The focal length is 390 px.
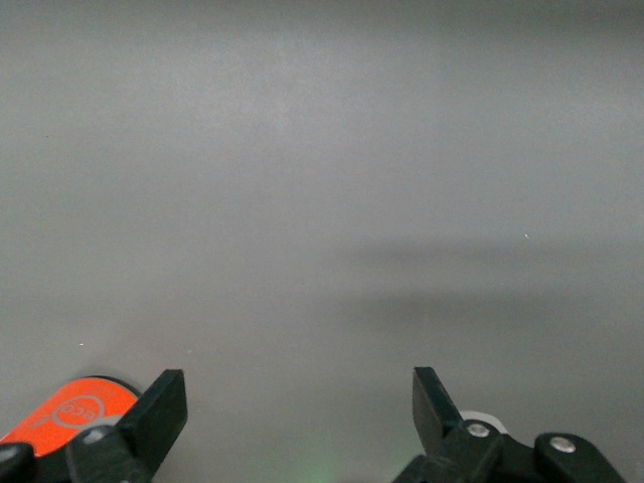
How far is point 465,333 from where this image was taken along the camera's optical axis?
59.7cm

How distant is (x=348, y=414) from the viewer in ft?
2.104

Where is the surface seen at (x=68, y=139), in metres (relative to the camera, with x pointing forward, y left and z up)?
(0.567, 0.376, 0.156)

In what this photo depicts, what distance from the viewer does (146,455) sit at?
120 mm

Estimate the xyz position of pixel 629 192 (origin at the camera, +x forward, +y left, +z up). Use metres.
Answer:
(0.536, -0.422, 0.074)

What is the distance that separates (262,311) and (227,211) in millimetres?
163

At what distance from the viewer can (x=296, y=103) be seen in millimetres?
536

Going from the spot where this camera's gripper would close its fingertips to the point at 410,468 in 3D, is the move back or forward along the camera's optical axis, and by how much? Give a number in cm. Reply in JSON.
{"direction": "back", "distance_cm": 7.9}

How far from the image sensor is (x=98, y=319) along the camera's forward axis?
63.2cm

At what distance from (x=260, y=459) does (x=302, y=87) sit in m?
0.610

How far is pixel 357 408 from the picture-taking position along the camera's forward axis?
63.8cm

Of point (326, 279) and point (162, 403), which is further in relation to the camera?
point (326, 279)

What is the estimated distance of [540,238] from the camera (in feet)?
1.829

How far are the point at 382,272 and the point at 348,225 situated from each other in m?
0.087

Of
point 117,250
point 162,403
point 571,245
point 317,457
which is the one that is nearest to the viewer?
point 162,403

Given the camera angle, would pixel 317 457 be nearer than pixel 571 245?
No

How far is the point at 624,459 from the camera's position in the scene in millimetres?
628

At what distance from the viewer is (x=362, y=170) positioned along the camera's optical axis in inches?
21.70

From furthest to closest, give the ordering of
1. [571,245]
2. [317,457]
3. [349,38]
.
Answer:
1. [317,457]
2. [571,245]
3. [349,38]

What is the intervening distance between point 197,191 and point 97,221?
0.169m

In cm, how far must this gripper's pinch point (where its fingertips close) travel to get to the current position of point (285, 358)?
48.0

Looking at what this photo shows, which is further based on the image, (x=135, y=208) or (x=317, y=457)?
(x=317, y=457)

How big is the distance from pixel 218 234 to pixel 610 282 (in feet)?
1.908

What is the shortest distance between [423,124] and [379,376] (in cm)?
38.9

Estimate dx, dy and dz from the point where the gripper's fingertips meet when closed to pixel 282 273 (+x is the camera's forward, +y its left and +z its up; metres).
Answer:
(0.429, 0.055, 0.021)

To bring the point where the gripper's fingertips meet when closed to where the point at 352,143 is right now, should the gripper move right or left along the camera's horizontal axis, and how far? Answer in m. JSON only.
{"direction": "right", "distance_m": 0.049}

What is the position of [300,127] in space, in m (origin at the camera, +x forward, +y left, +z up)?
(0.543, 0.035, 0.165)
